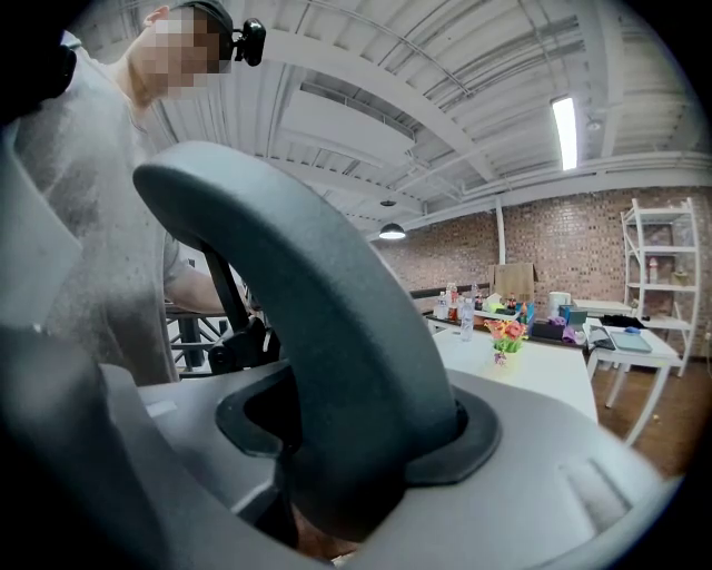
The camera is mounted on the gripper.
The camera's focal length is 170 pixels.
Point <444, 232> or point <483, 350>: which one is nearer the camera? point <483, 350>
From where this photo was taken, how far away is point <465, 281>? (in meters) 3.11
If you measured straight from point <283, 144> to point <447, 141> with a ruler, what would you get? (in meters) 2.15
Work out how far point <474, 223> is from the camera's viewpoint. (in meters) 2.87
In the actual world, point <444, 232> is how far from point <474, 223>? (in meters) 0.72
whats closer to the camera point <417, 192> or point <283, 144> point <283, 144>
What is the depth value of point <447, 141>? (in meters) 1.50
